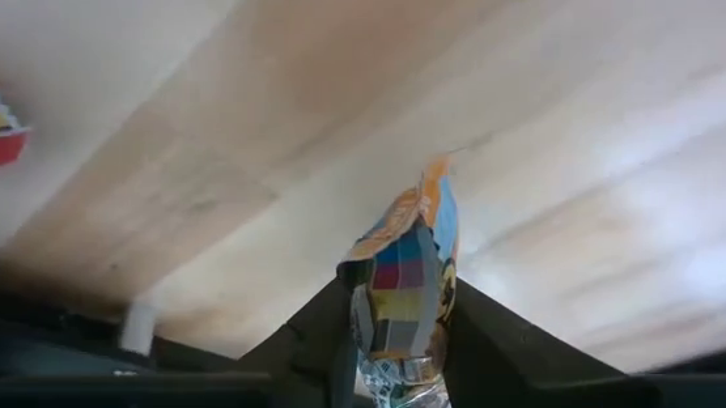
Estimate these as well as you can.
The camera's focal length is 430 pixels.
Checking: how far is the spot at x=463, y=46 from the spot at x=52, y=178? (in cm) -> Straight line: 10.8 cm.
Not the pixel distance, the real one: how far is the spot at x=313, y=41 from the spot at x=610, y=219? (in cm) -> They're about 12.8 cm apart.
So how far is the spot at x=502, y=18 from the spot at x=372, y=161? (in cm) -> They're about 4.7 cm apart.
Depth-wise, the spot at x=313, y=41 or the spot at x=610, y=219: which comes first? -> The spot at x=313, y=41 is closer to the camera.
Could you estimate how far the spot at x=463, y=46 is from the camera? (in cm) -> Estimated at 9.7 cm.
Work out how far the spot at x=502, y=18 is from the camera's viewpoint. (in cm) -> Maybe 9.3 cm.
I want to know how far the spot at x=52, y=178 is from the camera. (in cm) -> The camera is 10.8 cm from the spot at x=52, y=178.
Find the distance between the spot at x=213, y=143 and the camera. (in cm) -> Approximately 10.7 cm.
